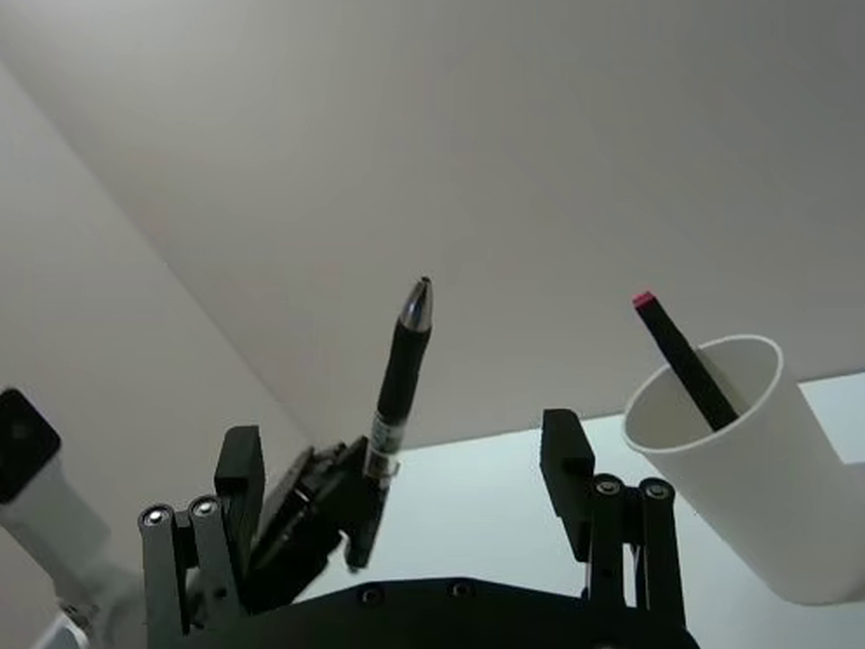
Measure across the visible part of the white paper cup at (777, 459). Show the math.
True span ≈ 7.1 cm
Edges: (711, 525), (817, 420)
Span in the image = √((817 − 711)² + (525 − 420)²) = 149 px
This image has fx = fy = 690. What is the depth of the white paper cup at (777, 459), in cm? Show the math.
Depth = focal length × true span ÷ span in the image = 690 × 7.1 ÷ 149 = 32.9 cm
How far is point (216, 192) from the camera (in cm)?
80.3
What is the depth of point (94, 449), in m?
0.733
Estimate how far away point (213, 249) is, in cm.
89.7
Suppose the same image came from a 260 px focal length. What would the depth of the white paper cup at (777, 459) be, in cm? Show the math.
Depth = focal length × true span ÷ span in the image = 260 × 7.1 ÷ 149 = 12.4 cm
